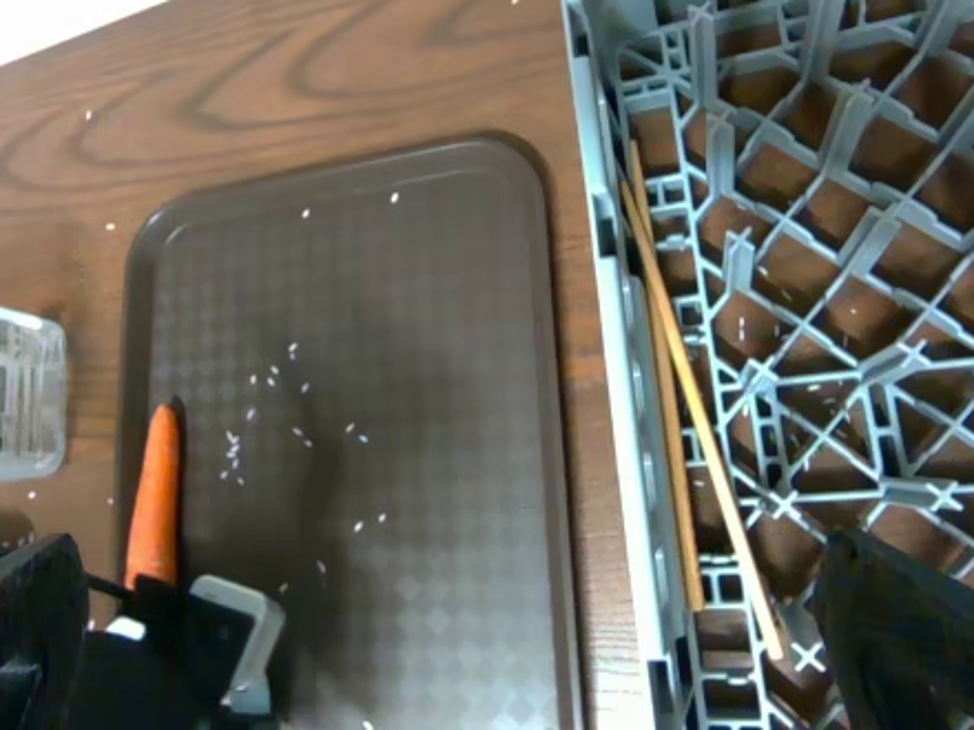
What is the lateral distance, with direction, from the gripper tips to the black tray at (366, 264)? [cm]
Approximately 5.6 cm to the left.
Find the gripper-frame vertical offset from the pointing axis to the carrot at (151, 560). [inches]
You'd move 9.6 in down.
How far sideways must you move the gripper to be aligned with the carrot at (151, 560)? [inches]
7.3 in to the left or so.
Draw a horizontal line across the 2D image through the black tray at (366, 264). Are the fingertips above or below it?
In the 2D image, the fingertips are below the black tray at (366, 264).
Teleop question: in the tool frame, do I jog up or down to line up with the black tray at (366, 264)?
Move down.
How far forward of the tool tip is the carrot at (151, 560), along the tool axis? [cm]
It's 26.8 cm.
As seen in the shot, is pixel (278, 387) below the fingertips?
No.
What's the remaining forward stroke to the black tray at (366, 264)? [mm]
Something like 355 mm.
